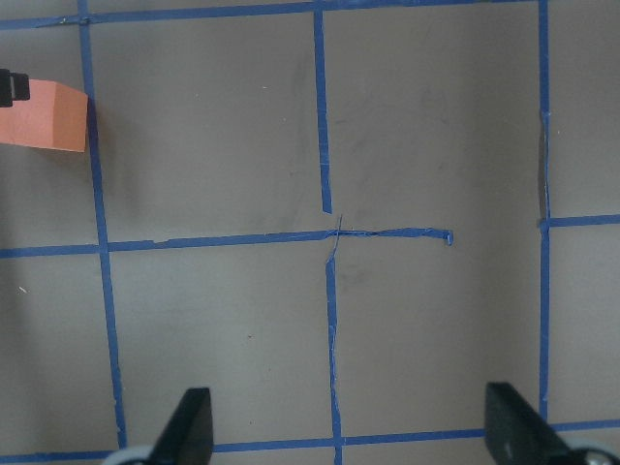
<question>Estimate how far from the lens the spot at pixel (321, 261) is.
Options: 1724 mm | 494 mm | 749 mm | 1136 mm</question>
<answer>494 mm</answer>
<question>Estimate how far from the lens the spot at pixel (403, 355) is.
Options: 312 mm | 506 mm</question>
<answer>506 mm</answer>
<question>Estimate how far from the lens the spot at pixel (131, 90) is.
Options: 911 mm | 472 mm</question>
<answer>472 mm</answer>
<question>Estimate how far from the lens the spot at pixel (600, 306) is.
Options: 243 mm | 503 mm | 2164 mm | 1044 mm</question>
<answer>503 mm</answer>
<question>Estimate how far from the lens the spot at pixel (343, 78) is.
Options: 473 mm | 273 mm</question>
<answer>473 mm</answer>
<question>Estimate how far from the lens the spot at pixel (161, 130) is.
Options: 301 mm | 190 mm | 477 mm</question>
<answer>477 mm</answer>
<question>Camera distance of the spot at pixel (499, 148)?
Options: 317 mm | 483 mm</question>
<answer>483 mm</answer>
